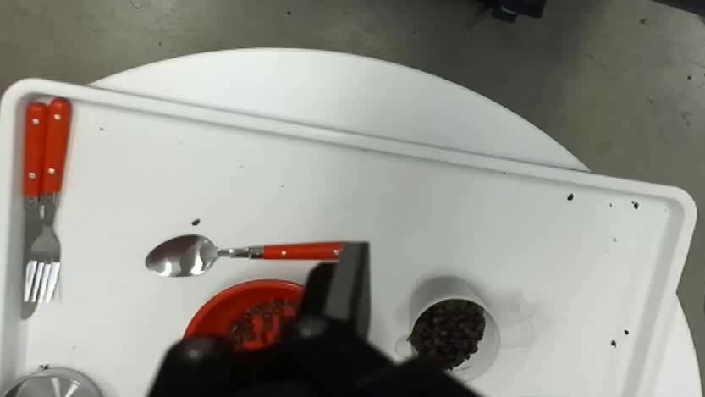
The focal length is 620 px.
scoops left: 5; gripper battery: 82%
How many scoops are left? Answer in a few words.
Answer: 5 scoops
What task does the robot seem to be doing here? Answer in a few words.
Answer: Moving or serving beans
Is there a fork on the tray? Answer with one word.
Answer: Yes
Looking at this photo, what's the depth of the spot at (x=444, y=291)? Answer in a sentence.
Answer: The camera sees the spot at (x=444, y=291) at a depth of 607 mm.
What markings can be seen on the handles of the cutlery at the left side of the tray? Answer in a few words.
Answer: Small round silvery rivets
